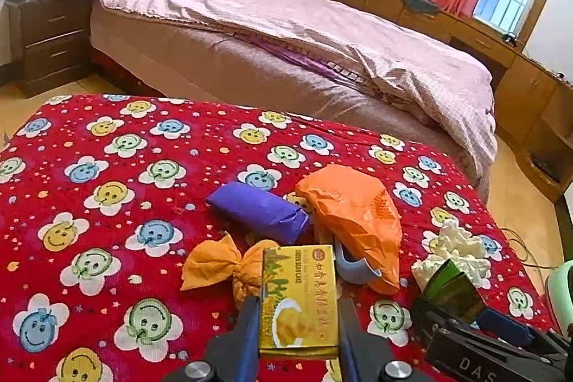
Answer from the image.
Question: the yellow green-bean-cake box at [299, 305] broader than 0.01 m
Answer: Yes.

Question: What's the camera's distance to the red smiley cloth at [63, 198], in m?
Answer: 0.214 m.

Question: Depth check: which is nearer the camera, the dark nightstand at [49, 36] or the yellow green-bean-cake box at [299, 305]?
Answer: The yellow green-bean-cake box.

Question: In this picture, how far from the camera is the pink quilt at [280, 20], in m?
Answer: 0.993 m.

